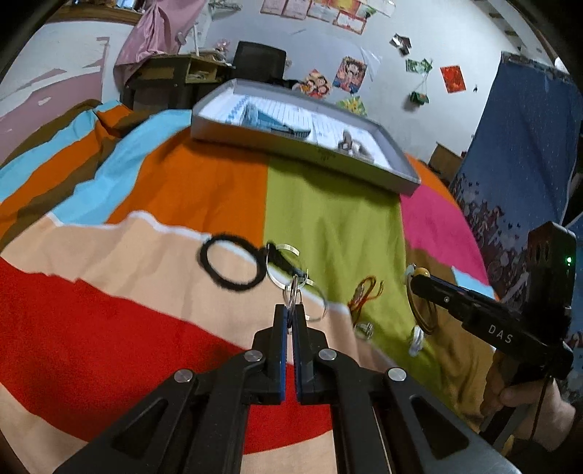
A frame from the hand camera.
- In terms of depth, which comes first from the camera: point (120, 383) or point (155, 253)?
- point (120, 383)
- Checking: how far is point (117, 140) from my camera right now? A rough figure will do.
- 42cm
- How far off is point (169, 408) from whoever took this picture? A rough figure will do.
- 5cm
